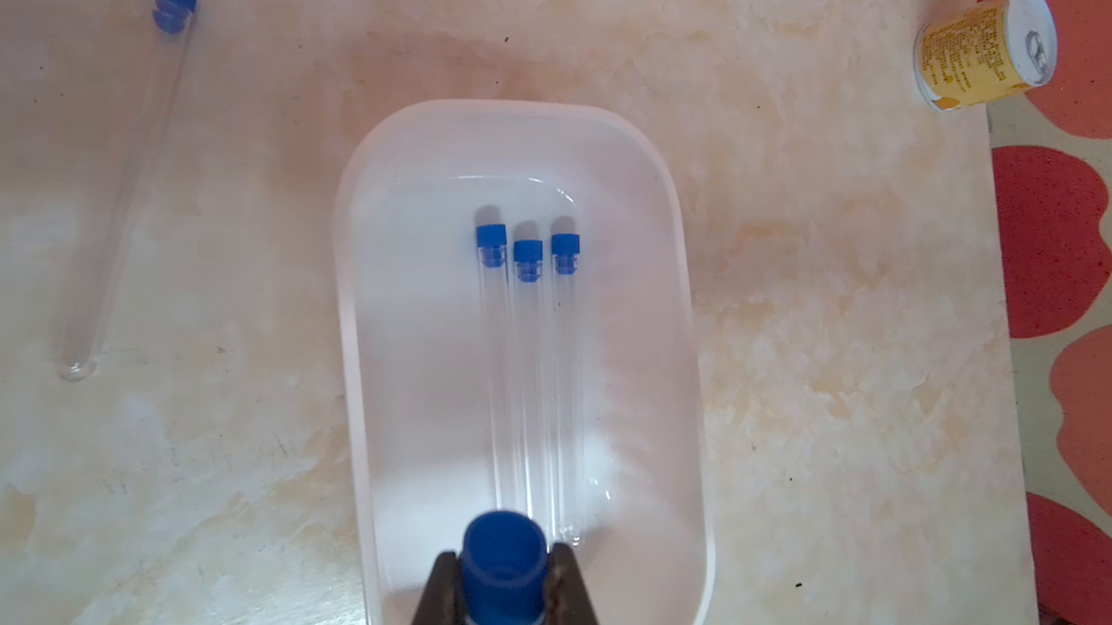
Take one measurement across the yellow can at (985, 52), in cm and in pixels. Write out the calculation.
True size ≈ 7.2 cm
Opposite edges: (971, 8), (1000, 98)
Size in the image = √((1000 - 971)² + (98 - 8)²) = 95 px
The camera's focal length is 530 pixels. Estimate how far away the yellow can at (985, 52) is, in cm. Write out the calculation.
Distance = focal length × true size / size in the image = 530 × 7.2 / 95 = 40.2 cm
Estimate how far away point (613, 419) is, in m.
0.300
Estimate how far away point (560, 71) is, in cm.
30.9
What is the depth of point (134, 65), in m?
0.224
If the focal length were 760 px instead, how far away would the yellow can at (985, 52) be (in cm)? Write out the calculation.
Distance = focal length × true size / size in the image = 760 × 7.2 / 95 = 57.6 cm
